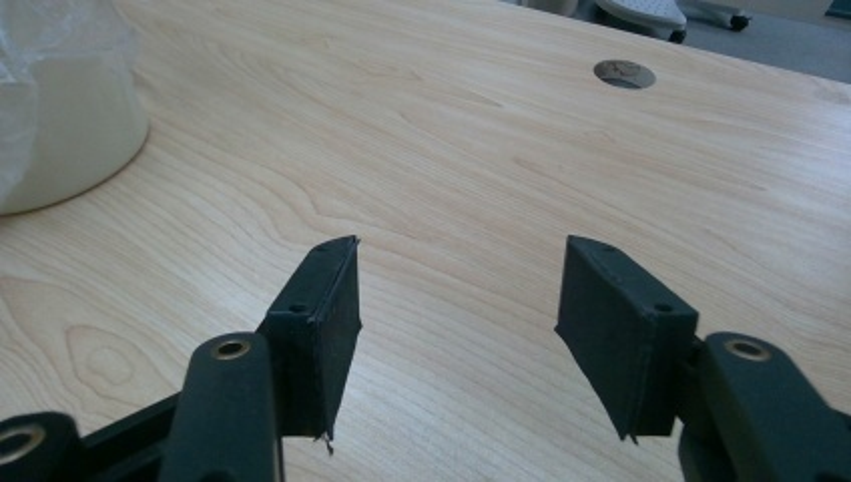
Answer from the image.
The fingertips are 9 cm off the tabletop.
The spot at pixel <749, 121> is 0 cm above the tabletop.
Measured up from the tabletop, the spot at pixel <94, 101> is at 5 cm.
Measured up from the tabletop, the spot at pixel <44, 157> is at 3 cm.
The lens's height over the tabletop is 18 cm.
